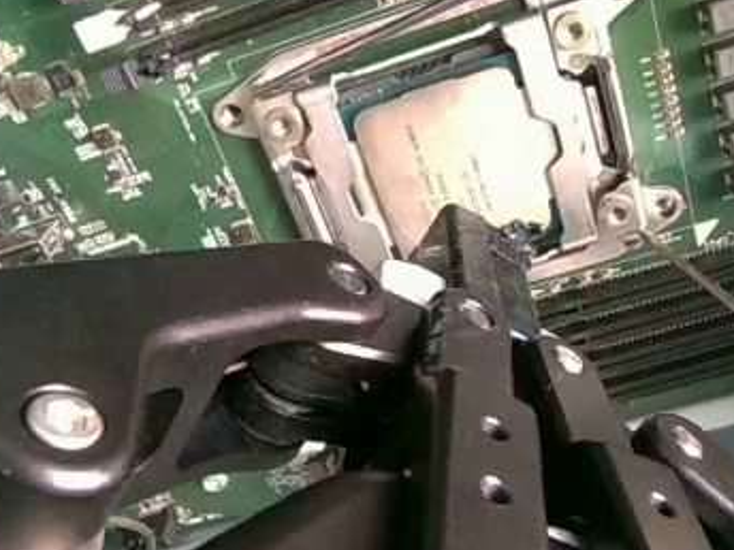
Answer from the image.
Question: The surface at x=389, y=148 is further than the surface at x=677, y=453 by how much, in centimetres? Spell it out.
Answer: Nine centimetres.

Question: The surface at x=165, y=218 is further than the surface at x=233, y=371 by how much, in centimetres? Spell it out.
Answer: Eleven centimetres.

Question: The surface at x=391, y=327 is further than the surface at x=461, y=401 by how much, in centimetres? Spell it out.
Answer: Two centimetres.

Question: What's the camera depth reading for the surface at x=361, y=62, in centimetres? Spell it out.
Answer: Twenty centimetres.

